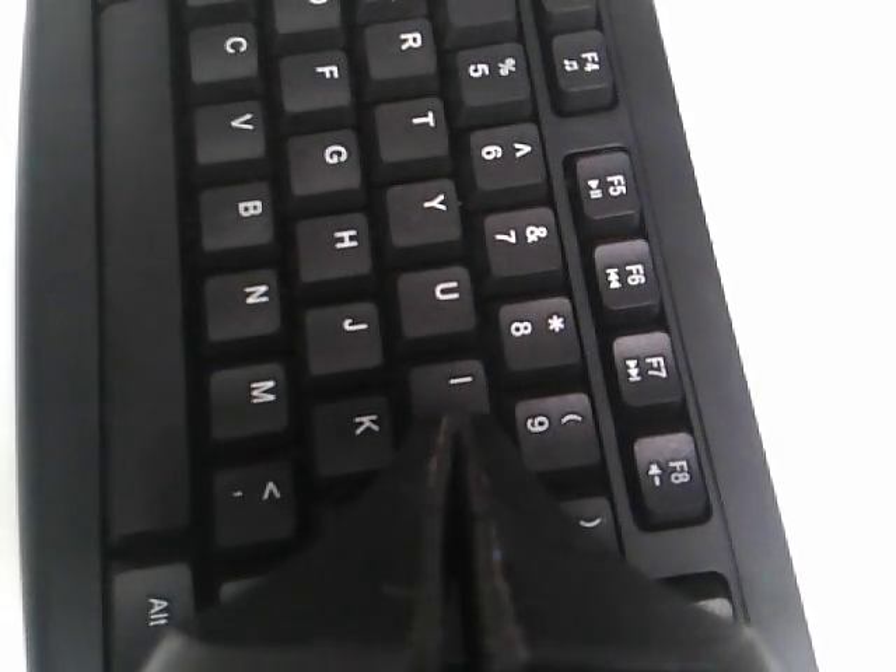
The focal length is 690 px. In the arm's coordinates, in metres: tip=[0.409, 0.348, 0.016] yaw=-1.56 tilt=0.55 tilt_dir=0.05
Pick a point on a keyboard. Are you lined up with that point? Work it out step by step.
Keyboard: at (322, 252)
Going straight down, the gripper lands at: (455, 499)
Error right in the picture ≈ -0.028 m
Error up in the picture ≈ 0.046 m
Picture right, in the arm's axes = (cos(yaw), sin(yaw)) = (cos(-1.56), sin(-1.56)) = (0.011, -1.000)
Picture up, in the arm's axes = (-sin(yaw), cos(yaw)) = (1.000, 0.011)
Move = error right × picture right + error up × picture up = -0.028 × (0.011, -1.000) + 0.046 × (1.000, 0.011) = (0.046, 0.029) m
New position = tip + move = (0.409, 0.348) + (0.046, 0.029) = (0.455, 0.377) m
Distance to move = √(0.046² + 0.029²) = 0.054 m
Lined up (within 0.02 m)? 0.054 ≥ 0.02, so no
